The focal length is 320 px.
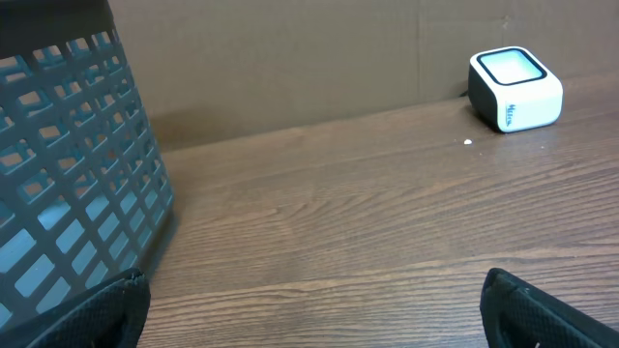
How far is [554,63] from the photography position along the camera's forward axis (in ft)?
1.853

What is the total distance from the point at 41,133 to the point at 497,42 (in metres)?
0.646

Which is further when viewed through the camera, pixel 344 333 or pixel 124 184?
pixel 124 184

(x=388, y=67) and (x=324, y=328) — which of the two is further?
(x=388, y=67)

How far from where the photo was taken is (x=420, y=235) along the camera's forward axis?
0.321 meters

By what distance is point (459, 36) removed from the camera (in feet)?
1.773

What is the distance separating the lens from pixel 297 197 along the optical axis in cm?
41.7

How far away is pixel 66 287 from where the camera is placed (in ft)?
0.721

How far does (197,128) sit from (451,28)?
50.7cm

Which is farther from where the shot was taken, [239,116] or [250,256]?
[239,116]

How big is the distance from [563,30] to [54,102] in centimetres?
71.9

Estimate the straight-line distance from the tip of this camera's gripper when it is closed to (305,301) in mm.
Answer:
205

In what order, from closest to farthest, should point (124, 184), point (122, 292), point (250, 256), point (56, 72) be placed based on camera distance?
point (122, 292) < point (56, 72) < point (124, 184) < point (250, 256)

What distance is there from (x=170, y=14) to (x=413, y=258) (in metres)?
0.534

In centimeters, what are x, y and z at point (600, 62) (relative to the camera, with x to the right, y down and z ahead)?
(52.4, -20.4, 56.4)

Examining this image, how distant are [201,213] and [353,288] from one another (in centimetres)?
24.2

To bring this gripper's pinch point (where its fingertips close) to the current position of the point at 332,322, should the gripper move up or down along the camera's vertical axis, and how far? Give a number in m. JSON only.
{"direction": "down", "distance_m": 0.089}

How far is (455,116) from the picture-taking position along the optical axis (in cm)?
52.3

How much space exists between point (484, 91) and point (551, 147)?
119 mm

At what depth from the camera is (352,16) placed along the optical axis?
52.6 cm

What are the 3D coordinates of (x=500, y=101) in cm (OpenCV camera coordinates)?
(26.1, -10.0, 42.9)

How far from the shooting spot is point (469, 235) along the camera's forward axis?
0.309m

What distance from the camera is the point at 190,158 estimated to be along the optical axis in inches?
23.17

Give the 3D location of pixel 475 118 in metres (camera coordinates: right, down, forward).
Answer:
(0.265, -0.091, 0.503)

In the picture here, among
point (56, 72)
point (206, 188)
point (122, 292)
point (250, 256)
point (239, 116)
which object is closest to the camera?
point (122, 292)

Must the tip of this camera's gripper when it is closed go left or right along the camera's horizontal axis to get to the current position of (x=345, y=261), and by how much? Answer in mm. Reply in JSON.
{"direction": "right", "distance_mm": 35}

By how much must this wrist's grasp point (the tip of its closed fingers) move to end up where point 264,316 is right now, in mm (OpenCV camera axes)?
(-40, 92, 183)
